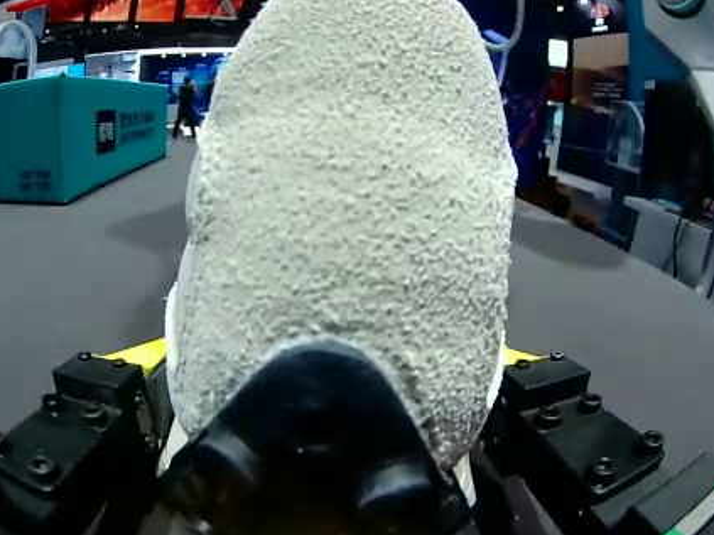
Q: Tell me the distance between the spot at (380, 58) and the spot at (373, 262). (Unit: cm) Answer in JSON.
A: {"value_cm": 4.0}
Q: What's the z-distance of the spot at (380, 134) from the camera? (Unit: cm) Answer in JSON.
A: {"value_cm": 6.2}
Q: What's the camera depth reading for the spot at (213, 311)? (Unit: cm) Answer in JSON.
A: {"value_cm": 6.2}
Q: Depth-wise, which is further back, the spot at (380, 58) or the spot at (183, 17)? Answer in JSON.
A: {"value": "spot at (183, 17)"}
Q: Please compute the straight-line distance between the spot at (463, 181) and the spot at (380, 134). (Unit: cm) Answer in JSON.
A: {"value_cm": 1.8}
